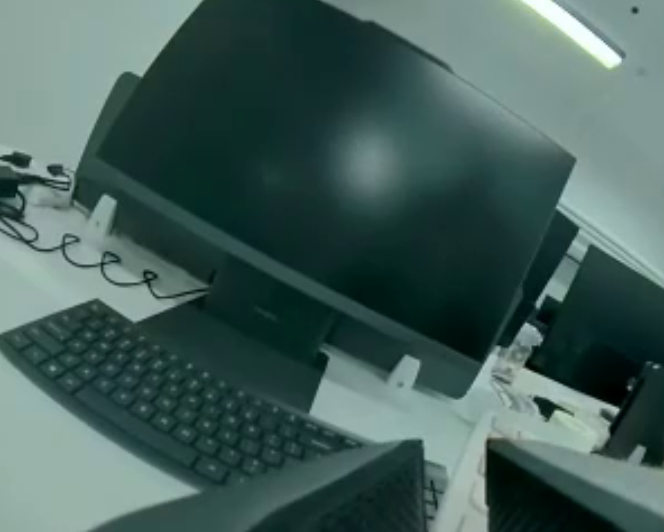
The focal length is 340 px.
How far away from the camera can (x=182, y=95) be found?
1.252 ft

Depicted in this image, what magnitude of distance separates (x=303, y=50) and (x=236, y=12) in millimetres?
107

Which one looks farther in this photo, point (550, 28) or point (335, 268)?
point (550, 28)

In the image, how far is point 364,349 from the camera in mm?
539

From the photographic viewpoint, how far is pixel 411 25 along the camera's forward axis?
2.758 m

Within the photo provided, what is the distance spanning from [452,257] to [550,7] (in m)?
2.295

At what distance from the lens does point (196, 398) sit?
28.7 cm

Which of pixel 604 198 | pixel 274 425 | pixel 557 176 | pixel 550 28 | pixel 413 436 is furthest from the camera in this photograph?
pixel 604 198

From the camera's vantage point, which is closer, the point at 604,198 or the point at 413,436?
the point at 413,436

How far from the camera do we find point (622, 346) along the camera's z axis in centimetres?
63.2

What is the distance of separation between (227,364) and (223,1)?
43.0cm

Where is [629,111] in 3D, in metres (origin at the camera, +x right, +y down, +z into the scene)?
(2.565, -1.490, 2.121)

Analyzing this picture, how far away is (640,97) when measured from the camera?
6.330ft

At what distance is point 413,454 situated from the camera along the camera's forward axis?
0.298 ft

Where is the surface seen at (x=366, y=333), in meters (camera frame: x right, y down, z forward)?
(0.052, 0.107, 0.536)

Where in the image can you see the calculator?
(467, 528)

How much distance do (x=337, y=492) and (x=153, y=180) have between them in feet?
1.314

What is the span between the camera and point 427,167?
0.360 m
